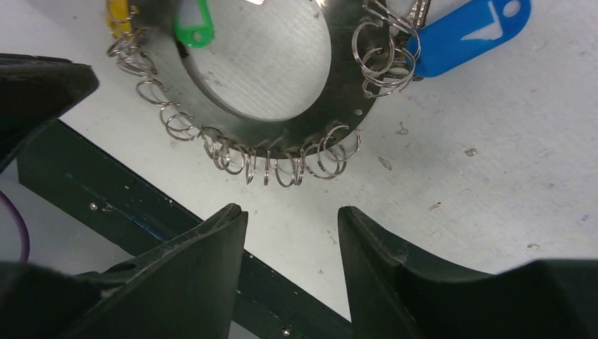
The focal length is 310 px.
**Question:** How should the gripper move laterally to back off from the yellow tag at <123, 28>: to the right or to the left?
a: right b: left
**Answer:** a

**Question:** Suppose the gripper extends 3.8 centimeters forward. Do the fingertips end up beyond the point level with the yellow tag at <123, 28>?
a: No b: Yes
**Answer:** a

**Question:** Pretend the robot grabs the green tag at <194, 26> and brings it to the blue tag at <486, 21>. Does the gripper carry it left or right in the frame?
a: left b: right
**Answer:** b

